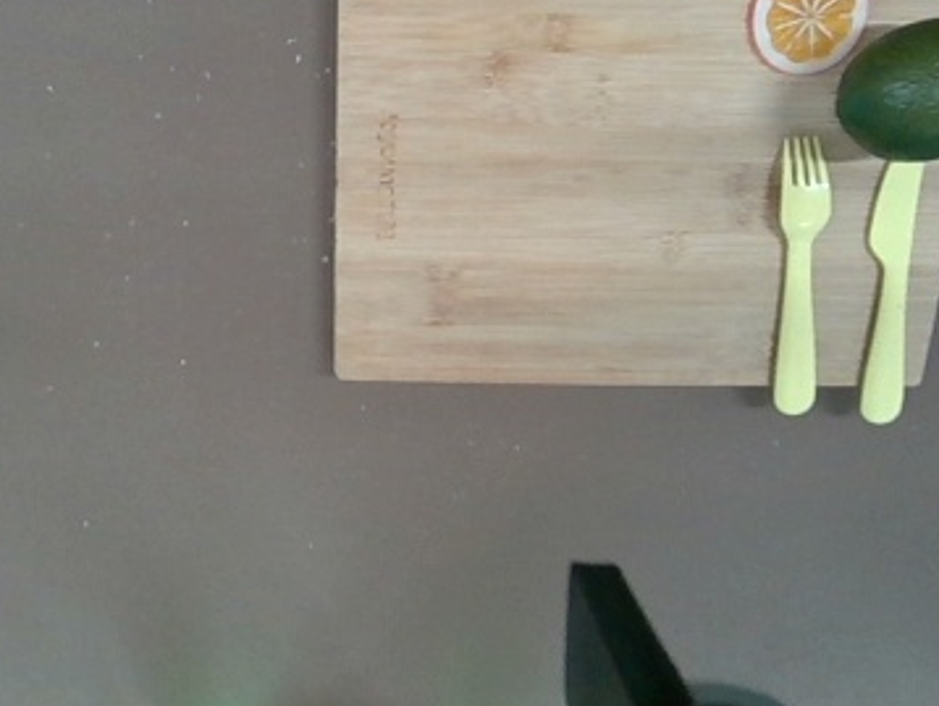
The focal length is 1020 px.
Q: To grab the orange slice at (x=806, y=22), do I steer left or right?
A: right
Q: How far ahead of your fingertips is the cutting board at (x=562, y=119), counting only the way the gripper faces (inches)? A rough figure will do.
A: ~14 inches
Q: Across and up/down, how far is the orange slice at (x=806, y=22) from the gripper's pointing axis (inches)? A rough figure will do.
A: right by 9 inches, up by 5 inches
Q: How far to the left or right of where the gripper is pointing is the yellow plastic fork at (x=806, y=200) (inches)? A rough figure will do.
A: right by 10 inches
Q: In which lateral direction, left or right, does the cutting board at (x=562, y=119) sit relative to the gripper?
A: right
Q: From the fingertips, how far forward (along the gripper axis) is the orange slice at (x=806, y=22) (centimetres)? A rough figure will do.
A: ~35 centimetres
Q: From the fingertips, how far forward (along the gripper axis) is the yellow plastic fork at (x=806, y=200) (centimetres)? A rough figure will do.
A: ~36 centimetres
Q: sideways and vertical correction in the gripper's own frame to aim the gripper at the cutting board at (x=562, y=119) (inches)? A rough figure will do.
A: right by 5 inches, up by 3 inches
